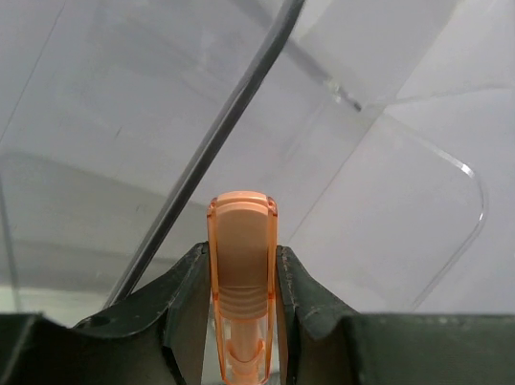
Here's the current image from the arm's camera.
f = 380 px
Distance of the orange highlighter at (241, 217) from the lens?
=> 13.8 centimeters.
